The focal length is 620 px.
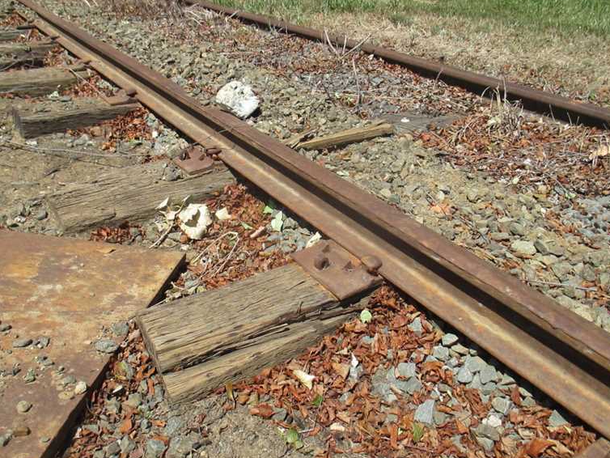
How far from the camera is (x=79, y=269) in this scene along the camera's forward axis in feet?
7.96

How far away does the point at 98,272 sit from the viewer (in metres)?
2.42

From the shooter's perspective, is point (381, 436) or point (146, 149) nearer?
point (381, 436)

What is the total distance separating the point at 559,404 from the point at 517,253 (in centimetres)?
80

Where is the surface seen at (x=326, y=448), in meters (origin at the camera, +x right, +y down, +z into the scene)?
(0.06, 0.65, 1.85)

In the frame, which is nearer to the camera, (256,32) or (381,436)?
(381,436)

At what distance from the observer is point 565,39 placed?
6.57 meters

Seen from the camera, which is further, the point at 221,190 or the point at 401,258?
the point at 221,190

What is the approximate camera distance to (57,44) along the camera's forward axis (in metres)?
6.04

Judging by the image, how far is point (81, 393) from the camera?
1.89 m

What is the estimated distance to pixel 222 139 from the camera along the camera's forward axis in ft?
11.6

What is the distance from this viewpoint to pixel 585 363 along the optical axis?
1.84 m

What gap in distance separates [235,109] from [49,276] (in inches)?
75.7

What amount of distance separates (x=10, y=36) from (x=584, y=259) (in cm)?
637

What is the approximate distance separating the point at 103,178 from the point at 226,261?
0.93m

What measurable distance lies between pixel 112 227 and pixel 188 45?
337cm

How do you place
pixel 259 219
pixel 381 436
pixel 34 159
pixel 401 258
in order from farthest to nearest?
pixel 34 159 > pixel 259 219 > pixel 401 258 > pixel 381 436

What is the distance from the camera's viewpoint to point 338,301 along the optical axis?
2.22m

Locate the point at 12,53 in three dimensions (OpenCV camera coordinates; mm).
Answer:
(-2738, -1647, 5743)

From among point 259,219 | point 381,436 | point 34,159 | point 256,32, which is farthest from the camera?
point 256,32

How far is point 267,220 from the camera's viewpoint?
9.51ft

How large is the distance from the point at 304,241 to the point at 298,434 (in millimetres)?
984

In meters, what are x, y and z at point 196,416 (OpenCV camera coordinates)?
(-0.33, 0.58, 1.92)
